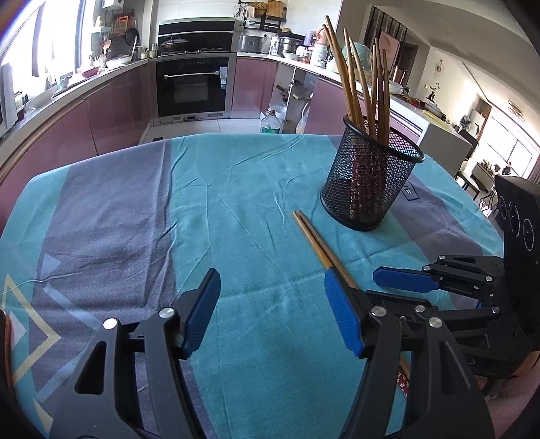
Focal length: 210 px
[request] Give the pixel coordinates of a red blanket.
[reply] No red blanket visible
[request] How far away does the point at (412, 171) sit from the point where this was shot?
[reply] 13.6 inches
[request] How far is the point at (169, 284) from where the picture was taken?
[reply] 5.4 inches
[request] Give a pixel on the built-in black oven, and its distance along the optical axis in inches.
[reply] (192, 86), 67.4 inches
